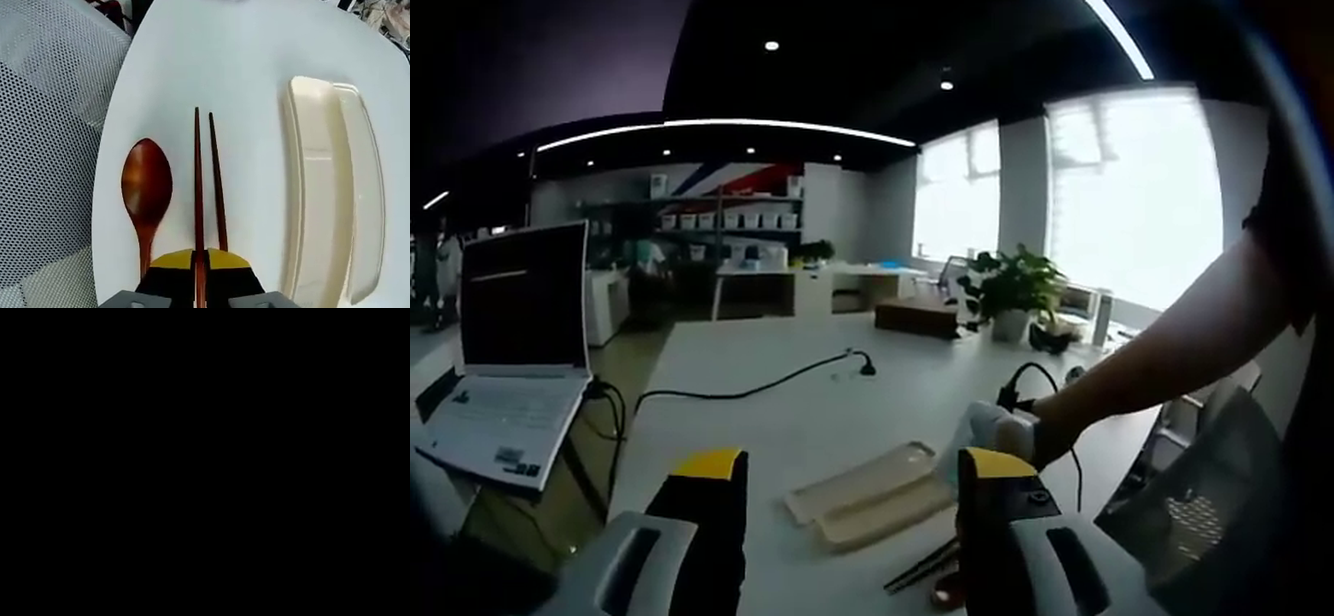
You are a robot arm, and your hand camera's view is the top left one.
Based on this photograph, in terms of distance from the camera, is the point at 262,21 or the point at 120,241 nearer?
the point at 120,241

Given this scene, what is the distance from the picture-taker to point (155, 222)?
121 millimetres

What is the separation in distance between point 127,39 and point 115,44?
2.3cm

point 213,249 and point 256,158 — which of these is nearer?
point 213,249

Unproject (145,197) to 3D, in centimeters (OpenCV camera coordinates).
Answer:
(-4.2, 3.0, 12.0)

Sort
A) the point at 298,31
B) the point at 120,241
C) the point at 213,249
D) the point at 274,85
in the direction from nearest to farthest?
the point at 213,249
the point at 120,241
the point at 274,85
the point at 298,31

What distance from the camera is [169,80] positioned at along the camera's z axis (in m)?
0.156

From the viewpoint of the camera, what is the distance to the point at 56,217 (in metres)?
0.119

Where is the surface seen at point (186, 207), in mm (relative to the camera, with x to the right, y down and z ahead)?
(-13, 39, 128)

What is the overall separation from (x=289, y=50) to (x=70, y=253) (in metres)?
0.319

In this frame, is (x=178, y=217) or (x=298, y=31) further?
(x=298, y=31)

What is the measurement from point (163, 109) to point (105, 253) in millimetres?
137

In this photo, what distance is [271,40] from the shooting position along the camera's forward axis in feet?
0.542

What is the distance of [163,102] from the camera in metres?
0.150

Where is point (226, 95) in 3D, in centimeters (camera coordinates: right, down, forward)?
(1.8, -5.0, 14.9)

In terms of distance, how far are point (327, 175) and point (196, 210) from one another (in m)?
0.111

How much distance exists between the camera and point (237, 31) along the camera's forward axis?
17.0cm

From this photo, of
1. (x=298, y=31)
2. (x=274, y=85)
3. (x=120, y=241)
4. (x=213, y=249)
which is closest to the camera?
(x=213, y=249)

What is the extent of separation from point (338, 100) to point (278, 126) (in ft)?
0.254

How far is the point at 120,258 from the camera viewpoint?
12.0cm

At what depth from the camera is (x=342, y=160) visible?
0.410ft

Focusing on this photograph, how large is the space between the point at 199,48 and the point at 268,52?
7.2 centimetres

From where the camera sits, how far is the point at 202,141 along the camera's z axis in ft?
0.458
